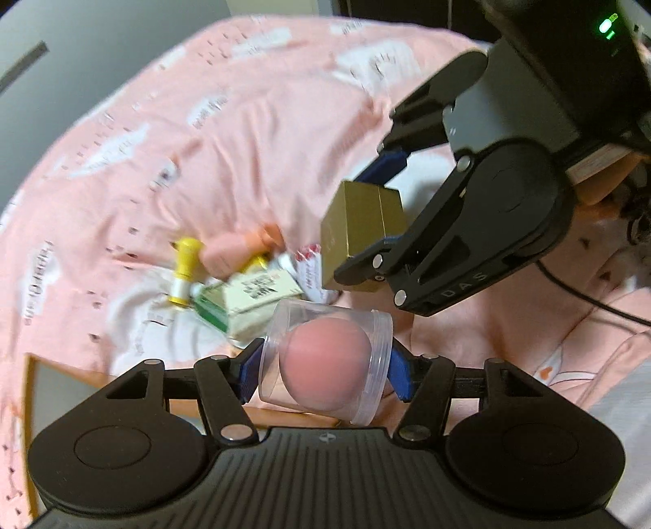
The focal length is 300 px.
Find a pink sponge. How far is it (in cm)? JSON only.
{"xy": [326, 353], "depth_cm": 11.7}
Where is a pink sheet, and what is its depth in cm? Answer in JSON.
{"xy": [245, 127], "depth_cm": 34.3}
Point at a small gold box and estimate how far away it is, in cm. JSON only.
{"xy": [365, 213], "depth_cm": 16.9}
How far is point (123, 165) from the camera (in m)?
0.469
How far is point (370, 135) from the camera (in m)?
0.295
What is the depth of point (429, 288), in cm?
10.1
